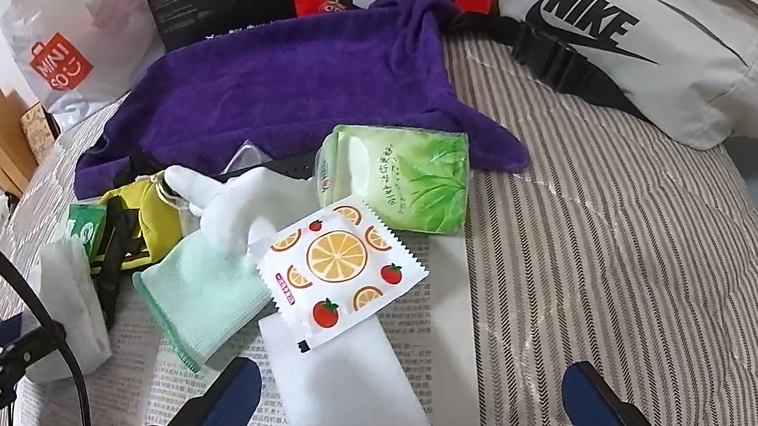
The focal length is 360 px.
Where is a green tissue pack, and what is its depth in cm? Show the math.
Pixel: (408, 173)
Edges: (316, 170), (467, 185)
Size in the image = sqrt((467 - 316)^2 + (185 - 170)^2) = 152 px
True size ≈ 7.9 cm
Depth = focal length * true size / size in the image = 360 * 7.9 / 152 = 18.7 cm
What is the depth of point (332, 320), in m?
0.140
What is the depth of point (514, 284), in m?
0.182
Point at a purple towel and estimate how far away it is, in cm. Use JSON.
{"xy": [279, 84], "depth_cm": 28.5}
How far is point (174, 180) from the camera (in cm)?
18.3
